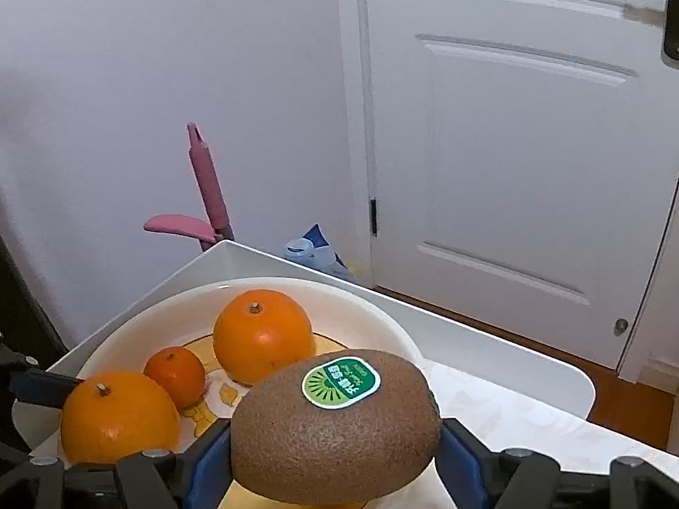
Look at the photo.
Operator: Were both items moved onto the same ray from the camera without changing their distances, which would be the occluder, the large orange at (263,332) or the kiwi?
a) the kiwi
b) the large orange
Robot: a
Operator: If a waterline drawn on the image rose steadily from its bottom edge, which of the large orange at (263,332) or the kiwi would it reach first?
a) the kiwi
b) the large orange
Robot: a
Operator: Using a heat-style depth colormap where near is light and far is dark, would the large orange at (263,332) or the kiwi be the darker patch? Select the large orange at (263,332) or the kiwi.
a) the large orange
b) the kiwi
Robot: a
